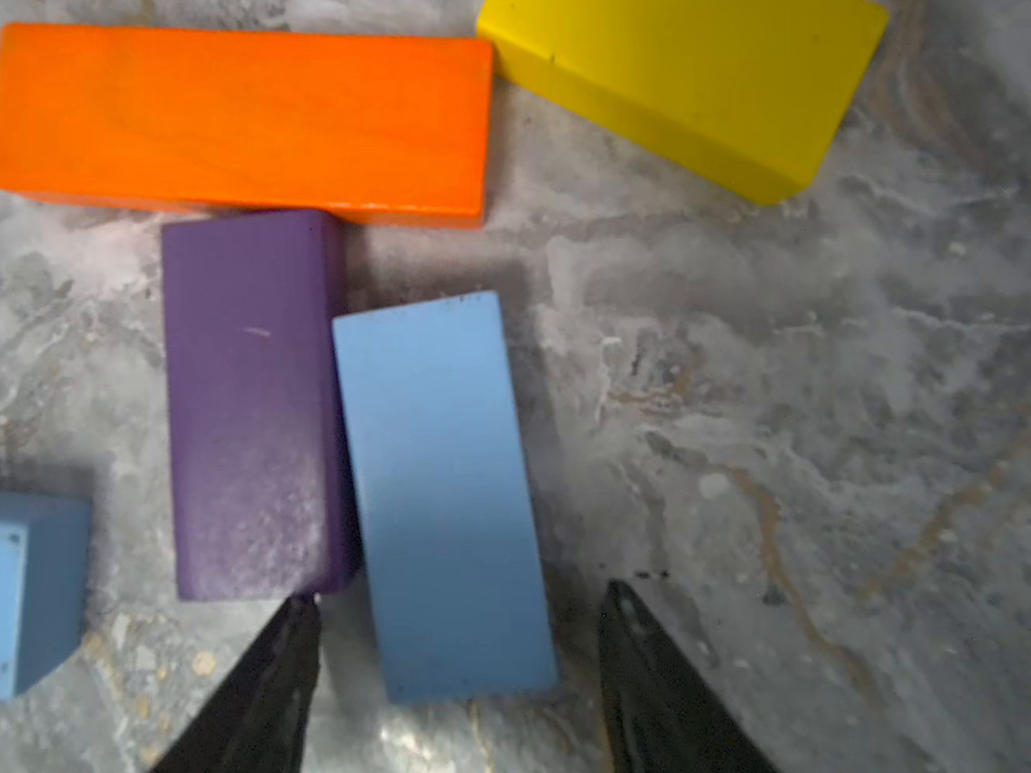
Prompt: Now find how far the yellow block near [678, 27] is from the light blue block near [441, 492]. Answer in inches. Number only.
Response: 3

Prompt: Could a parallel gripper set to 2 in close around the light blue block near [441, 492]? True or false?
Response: true

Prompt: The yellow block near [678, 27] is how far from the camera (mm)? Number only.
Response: 87

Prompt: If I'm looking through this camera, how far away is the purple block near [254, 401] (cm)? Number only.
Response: 9

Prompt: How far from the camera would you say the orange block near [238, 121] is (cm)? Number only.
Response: 9

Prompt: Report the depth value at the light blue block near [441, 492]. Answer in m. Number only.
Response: 0.08

